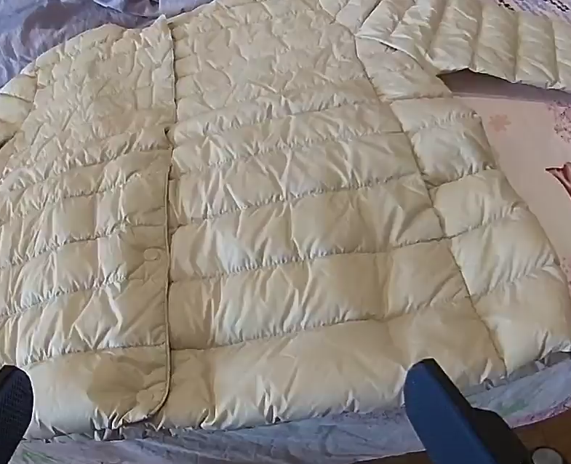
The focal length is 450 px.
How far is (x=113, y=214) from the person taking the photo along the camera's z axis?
31.2 centimetres

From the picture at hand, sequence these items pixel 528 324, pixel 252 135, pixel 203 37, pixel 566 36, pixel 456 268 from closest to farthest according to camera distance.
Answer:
pixel 528 324
pixel 456 268
pixel 252 135
pixel 566 36
pixel 203 37

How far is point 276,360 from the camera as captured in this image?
234 mm

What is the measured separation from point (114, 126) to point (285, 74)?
0.173 m

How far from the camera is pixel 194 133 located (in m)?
0.369

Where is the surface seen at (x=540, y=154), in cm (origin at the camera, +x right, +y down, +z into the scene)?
(21.6, -6.4, 32.8)

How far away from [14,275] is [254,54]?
32.7 cm

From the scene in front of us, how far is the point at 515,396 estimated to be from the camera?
0.270 metres

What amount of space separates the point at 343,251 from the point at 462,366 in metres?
0.101

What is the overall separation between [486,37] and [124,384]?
0.448 metres

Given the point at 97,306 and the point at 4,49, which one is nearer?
the point at 97,306

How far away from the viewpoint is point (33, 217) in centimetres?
32.9

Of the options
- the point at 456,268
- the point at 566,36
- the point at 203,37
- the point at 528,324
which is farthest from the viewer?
the point at 203,37

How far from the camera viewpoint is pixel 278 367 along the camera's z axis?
231 millimetres

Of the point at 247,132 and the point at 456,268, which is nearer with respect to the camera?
the point at 456,268

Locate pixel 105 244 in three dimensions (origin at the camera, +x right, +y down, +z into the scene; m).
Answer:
(-0.126, 0.008, 0.297)

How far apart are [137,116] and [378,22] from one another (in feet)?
0.903

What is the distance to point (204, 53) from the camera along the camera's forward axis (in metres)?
0.478

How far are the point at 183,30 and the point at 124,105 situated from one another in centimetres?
14.9

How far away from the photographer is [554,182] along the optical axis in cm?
30.9

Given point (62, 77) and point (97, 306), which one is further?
point (62, 77)

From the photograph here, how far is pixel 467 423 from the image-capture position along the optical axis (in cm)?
8.2

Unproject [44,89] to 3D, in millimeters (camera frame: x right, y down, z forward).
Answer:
(-312, -192, 507)
